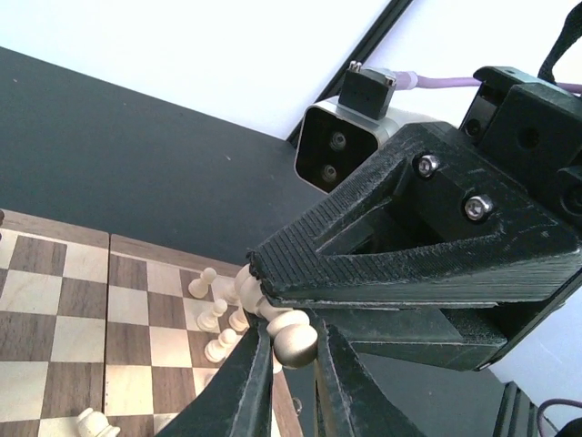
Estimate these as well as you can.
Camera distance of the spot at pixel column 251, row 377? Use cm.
About 6 cm
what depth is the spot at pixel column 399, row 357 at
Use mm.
About 109 mm
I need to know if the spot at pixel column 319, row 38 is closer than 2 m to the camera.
Yes
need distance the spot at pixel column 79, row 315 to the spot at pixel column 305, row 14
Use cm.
About 69 cm
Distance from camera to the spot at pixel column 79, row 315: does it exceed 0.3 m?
No
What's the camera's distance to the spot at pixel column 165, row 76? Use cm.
About 63 cm
